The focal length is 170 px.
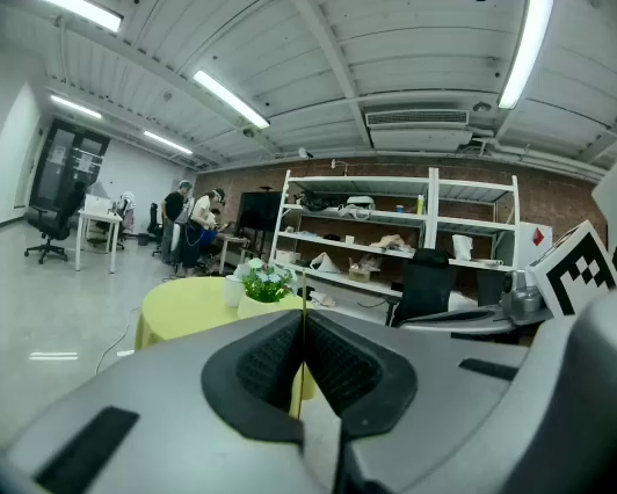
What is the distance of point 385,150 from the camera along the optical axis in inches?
104.38

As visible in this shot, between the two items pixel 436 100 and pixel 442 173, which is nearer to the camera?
pixel 436 100

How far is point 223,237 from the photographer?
3.417 metres

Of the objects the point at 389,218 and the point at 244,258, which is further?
the point at 244,258

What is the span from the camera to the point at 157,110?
239.6cm

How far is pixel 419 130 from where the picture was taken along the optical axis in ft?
6.421

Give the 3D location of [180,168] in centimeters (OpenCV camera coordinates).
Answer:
(-481.4, -282.9, 523.9)

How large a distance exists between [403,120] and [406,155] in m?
0.835

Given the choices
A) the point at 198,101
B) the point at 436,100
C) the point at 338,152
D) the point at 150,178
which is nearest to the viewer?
the point at 436,100

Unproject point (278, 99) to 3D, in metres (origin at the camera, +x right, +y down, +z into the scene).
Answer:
(-0.469, -2.390, 2.239)

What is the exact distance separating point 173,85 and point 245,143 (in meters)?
2.403

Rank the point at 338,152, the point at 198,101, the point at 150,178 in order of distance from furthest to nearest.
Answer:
the point at 150,178 > the point at 338,152 > the point at 198,101

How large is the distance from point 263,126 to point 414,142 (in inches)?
96.71

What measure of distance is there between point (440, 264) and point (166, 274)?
4142 mm

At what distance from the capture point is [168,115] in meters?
2.633

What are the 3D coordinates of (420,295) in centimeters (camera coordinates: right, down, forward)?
(114.6, 51.7, 164.3)

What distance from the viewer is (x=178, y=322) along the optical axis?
40.6cm

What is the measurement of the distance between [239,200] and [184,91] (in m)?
2.993

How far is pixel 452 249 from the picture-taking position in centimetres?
219.7

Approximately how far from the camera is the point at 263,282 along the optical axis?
0.512 metres

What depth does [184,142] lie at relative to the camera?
3.717 meters

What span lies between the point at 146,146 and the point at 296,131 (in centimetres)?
484.0

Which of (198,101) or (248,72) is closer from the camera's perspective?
(248,72)
